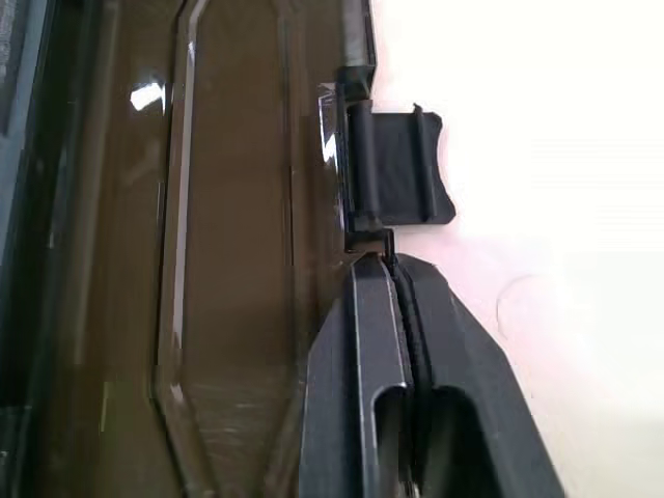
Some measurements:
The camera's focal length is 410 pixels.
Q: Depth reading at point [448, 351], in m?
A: Roughly 0.062 m.
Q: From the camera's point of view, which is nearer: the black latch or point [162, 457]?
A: Point [162, 457].
